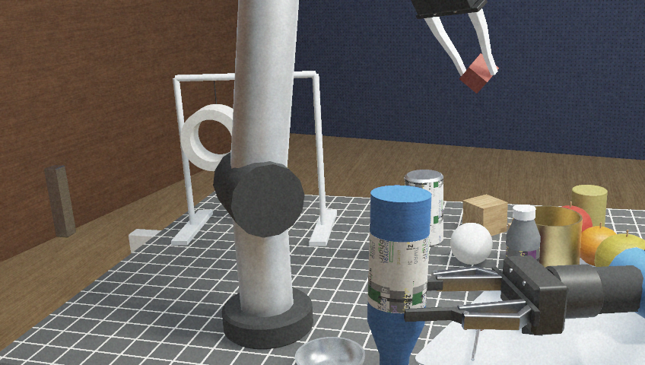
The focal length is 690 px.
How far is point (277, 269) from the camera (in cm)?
89.0
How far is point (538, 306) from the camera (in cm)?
68.6
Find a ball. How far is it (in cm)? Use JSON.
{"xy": [471, 243], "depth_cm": 107.1}
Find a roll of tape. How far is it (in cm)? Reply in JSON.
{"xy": [192, 139], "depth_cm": 122.6}
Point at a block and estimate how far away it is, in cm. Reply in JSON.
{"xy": [477, 74], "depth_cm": 94.0}
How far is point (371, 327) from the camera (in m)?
0.704
